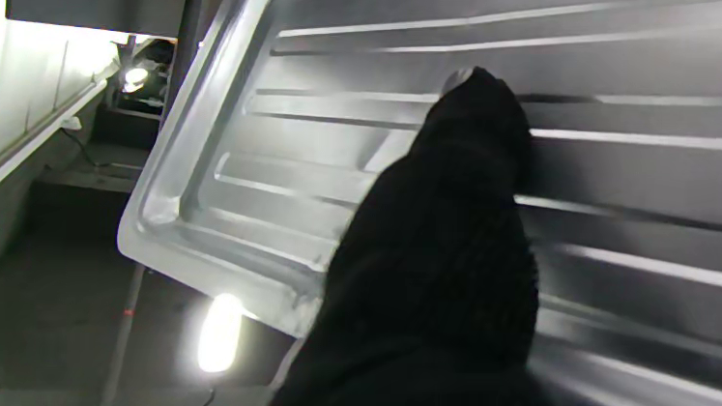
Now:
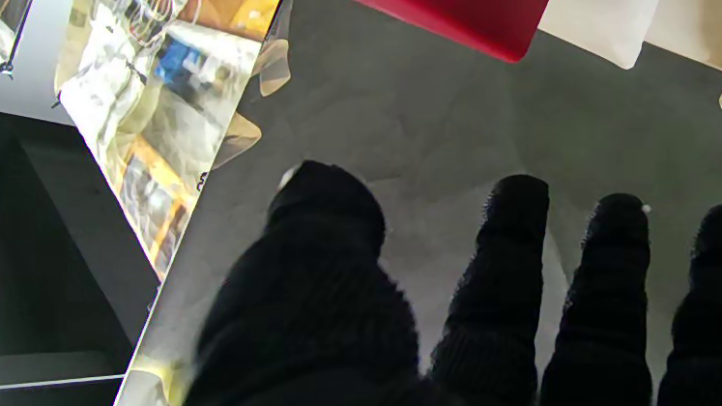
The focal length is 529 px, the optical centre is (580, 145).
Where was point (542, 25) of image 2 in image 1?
out of view
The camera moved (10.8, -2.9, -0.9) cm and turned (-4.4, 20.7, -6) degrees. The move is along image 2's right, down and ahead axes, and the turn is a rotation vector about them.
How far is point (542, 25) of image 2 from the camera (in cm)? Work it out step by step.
In image 1: out of view, so can't triangulate
Depth ≈ 71.2 cm
